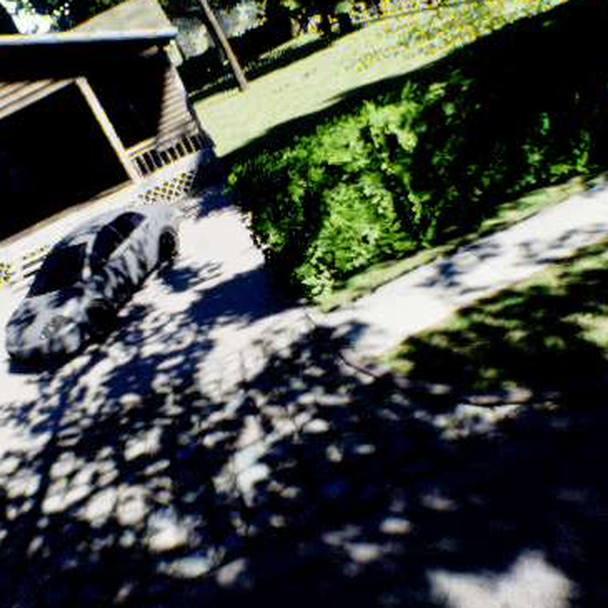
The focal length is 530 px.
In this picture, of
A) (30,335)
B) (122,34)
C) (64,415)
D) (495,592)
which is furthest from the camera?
(122,34)

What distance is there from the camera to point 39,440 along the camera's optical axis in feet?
25.2

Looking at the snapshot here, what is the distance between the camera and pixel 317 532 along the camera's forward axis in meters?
4.66

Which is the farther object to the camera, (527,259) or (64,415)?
(64,415)

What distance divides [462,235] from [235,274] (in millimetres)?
4164

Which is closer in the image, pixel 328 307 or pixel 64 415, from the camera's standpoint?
pixel 328 307

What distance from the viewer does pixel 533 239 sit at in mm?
6988

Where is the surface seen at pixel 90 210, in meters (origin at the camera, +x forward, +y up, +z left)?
(15.98, 2.94, 6.72)

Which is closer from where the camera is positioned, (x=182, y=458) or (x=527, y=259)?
(x=182, y=458)

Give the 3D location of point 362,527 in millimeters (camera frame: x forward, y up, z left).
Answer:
(4563, -1813, -453)

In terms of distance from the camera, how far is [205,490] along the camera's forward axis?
5.53 metres

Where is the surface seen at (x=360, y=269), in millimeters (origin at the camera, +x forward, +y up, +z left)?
(8270, 557, -833)

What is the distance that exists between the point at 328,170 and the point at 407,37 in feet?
70.6

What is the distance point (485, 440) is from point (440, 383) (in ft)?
2.52

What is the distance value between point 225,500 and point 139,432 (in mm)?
2054

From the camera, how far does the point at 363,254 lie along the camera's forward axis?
7.50 metres

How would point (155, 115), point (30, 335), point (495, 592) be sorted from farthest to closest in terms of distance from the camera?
1. point (155, 115)
2. point (30, 335)
3. point (495, 592)

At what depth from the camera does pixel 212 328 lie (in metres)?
8.49

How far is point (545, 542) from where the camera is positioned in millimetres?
3985

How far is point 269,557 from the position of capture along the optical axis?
463 centimetres

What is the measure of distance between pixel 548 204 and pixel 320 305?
3.37 m

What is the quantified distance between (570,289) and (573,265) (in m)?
0.45

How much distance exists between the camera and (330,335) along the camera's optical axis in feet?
22.7
